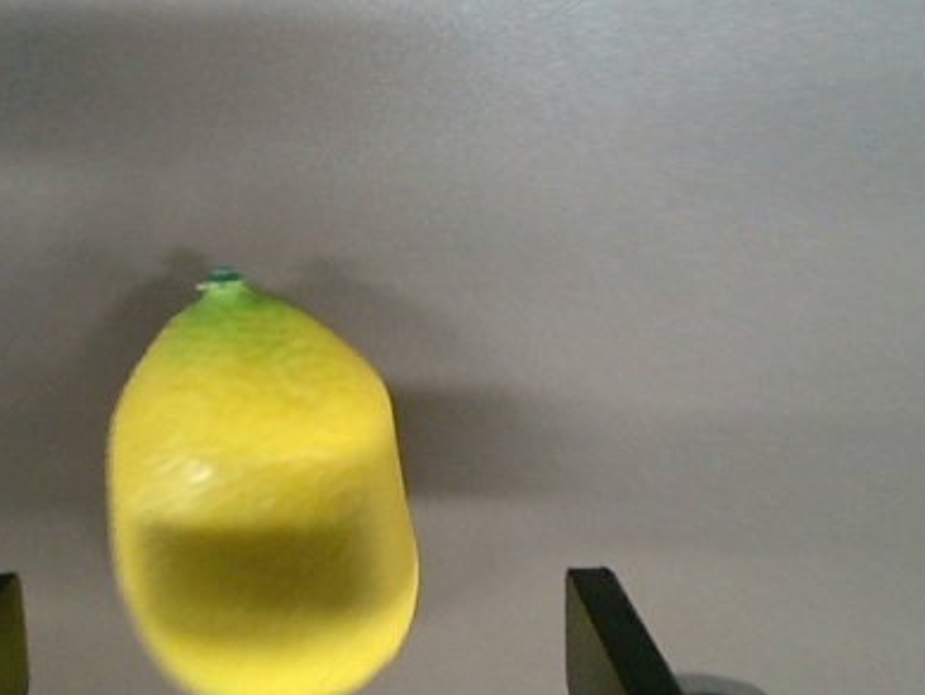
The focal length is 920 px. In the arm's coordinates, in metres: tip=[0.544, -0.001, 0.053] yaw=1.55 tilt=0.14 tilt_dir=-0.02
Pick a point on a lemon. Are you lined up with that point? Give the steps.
Lemon: pixel (267, 498)
Where the gripper would land: (296, 581)
Error right in the picture ≈ -0.004 m
Error up in the picture ≈ 0.018 m
Picture right, in the arm's axes = (cos(yaw), sin(yaw)) = (cos(1.55), sin(1.55)) = (0.021, 1.000)
Picture up, in the arm's axes = (-sin(yaw), cos(yaw)) = (-1.000, 0.021)
Move = error right × picture right + error up × picture up = -0.004 × (0.021, 1.000) + 0.018 × (-1.000, 0.021) = (-0.018, -0.004) m
Goal = tip + move = (0.544, -0.001) + (-0.018, -0.004) = (0.526, -0.005) m
Length of the move = √((-0.018)² + (-0.004)²) = 0.018 m
Lined up (within 0.02 m)? 0.018 < 0.02, so yes
